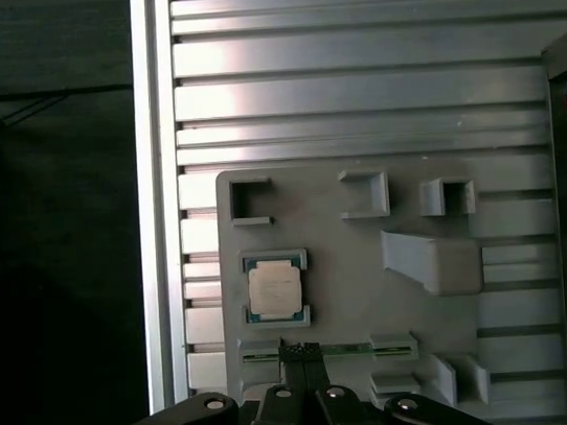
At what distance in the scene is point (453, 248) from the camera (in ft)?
0.73

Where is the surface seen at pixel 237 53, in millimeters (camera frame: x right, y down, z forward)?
(-41, -144, 371)

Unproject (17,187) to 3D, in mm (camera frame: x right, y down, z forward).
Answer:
(-802, -75, 1222)

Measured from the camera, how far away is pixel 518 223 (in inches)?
14.48

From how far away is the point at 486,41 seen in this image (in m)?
0.37

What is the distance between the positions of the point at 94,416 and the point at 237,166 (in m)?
1.19

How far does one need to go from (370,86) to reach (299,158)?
91 millimetres

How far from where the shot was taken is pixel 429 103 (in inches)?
14.54

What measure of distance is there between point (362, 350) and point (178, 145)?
23.8cm

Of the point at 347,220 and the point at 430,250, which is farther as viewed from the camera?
the point at 347,220

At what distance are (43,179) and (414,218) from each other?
120.3cm

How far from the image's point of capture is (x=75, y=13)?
4.052ft

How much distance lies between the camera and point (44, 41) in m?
1.24

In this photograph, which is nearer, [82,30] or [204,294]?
[204,294]

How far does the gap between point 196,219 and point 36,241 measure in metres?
1.08

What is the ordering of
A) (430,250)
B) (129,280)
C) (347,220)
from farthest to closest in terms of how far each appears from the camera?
1. (129,280)
2. (347,220)
3. (430,250)

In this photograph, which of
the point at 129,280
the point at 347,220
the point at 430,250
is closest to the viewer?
the point at 430,250

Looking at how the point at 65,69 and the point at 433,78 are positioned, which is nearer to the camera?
the point at 433,78

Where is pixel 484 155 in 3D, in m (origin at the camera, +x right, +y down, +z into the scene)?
(0.179, -0.051, 0.370)

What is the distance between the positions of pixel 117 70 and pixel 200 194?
3.430ft

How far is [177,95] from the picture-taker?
37.1cm

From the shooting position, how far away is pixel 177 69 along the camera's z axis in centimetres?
37.1

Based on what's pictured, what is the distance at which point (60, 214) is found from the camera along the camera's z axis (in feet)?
4.01
